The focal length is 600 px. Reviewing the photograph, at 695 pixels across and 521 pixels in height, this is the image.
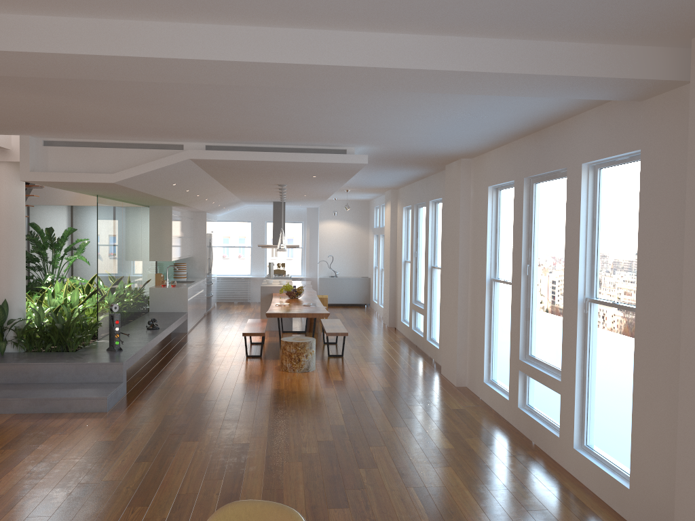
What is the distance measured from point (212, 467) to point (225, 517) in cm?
241

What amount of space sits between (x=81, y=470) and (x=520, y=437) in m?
3.63

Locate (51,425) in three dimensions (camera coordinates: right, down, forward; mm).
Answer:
(-2716, 1512, 5530)

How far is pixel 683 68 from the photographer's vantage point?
3.21 metres

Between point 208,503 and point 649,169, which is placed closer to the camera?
point 649,169

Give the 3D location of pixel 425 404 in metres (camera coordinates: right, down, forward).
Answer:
(0.83, 1.53, 6.39)

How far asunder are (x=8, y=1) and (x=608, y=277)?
394 centimetres

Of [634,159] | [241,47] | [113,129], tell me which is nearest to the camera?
[241,47]

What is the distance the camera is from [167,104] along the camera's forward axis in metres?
4.34

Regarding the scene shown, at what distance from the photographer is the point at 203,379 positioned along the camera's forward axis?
7.35 metres

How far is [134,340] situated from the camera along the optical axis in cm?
790

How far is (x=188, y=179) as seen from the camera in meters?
7.40

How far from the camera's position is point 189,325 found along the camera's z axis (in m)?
11.1

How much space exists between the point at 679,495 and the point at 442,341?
4.74 m

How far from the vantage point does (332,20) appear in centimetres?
286

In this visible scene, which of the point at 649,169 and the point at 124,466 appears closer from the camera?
the point at 649,169

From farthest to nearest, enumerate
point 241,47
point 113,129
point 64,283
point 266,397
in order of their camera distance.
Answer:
point 64,283
point 266,397
point 113,129
point 241,47

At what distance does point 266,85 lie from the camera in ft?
11.3

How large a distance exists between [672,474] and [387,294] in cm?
879

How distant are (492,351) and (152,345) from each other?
14.4 ft

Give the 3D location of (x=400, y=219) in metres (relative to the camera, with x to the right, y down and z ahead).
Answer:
(1.01, -0.78, 11.40)

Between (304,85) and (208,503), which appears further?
(208,503)

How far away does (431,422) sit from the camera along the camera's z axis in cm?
578
